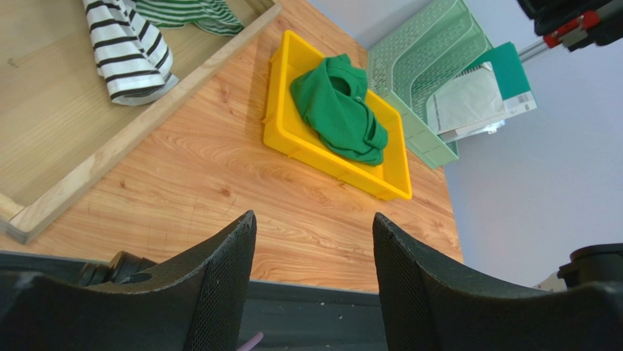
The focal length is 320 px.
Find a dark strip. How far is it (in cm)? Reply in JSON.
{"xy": [150, 72], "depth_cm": 37.7}
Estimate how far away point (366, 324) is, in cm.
55.6
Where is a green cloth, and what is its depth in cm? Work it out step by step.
Location: (329, 89)
Endpoints: (321, 62), (355, 160)
Span in pixels = √((355 - 321)² + (160 - 62)²) = 104 px
Actual span ≈ 21.0 cm
Distance = focal length · actual span / span in pixels = 320 · 21.0 / 104 = 64.6 cm
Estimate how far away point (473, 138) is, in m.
1.03
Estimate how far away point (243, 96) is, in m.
0.55
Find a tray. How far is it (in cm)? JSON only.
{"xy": [70, 133], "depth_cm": 34.4}
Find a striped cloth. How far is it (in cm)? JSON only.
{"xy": [130, 49], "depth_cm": 35.2}
